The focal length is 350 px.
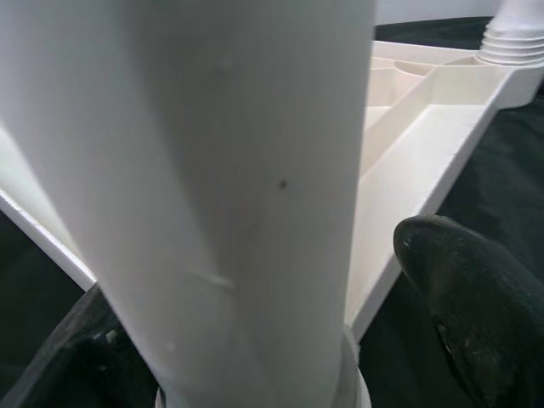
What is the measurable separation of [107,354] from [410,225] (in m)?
0.078

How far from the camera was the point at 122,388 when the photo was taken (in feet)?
0.210

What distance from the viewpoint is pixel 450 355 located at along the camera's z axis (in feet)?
0.229

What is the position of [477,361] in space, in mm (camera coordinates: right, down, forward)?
(39, 31, 65)

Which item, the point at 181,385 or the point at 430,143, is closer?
the point at 181,385

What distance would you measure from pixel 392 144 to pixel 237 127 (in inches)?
8.62

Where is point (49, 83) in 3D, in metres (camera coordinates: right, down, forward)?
(-0.039, -0.021, 0.060)

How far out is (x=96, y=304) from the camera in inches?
2.51

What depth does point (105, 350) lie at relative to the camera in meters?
0.060

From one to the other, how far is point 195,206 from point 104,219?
0.016 m

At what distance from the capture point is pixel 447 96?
0.268 m

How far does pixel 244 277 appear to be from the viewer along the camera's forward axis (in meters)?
0.060

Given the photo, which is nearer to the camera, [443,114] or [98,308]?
[98,308]

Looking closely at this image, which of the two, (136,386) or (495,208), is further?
(495,208)

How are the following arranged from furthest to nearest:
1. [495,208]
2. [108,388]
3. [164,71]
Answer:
[495,208] > [108,388] > [164,71]

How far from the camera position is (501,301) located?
2.41 inches

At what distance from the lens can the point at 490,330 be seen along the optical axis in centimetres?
6.3

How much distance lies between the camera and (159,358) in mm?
66

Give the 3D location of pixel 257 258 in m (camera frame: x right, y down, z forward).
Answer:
(-0.002, 0.010, 0.059)

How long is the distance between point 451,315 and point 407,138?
0.205 m

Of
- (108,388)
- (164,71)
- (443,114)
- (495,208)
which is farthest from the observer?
(443,114)

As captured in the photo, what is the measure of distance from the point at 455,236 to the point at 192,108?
0.061 metres

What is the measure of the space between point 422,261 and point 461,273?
0.057 ft
